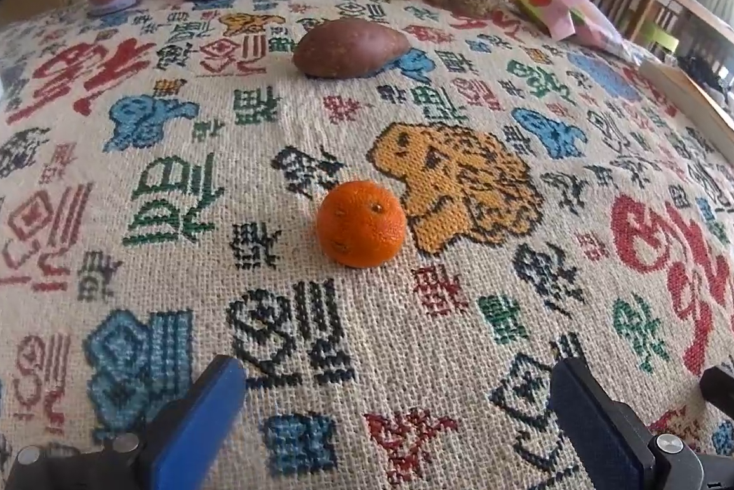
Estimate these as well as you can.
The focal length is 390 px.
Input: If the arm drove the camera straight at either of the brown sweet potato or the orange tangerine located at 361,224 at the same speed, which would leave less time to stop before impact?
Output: the orange tangerine
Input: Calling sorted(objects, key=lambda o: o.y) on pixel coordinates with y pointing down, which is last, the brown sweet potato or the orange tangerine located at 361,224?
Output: the orange tangerine
